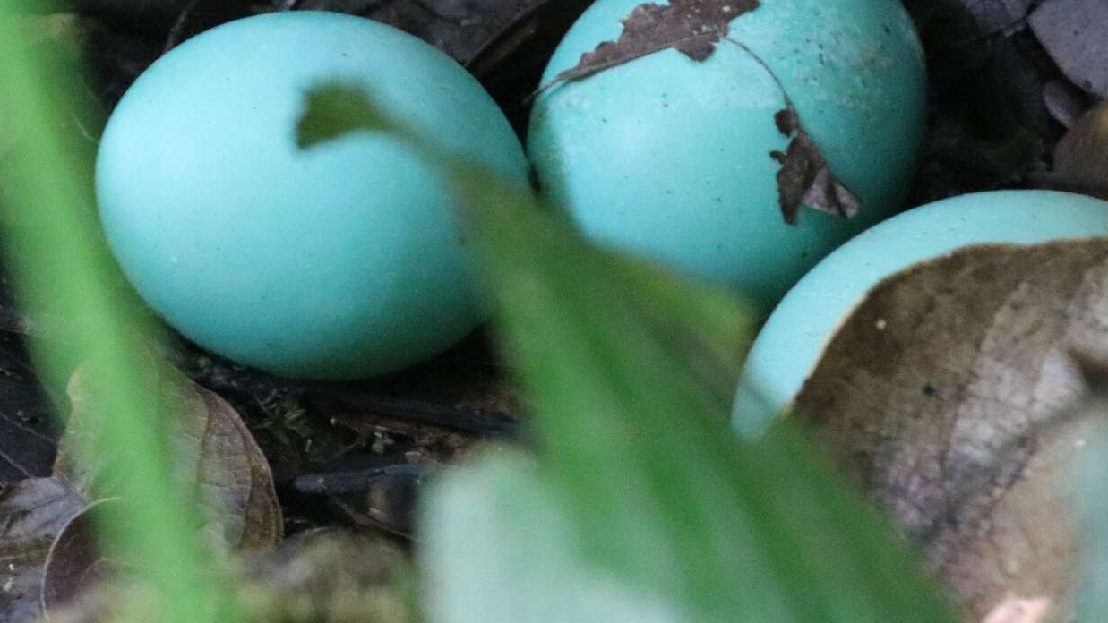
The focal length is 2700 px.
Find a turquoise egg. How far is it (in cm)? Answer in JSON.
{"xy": [295, 206], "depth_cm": 34.2}
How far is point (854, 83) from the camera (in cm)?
35.2
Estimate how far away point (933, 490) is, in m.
0.285
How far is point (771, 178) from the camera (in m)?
0.347
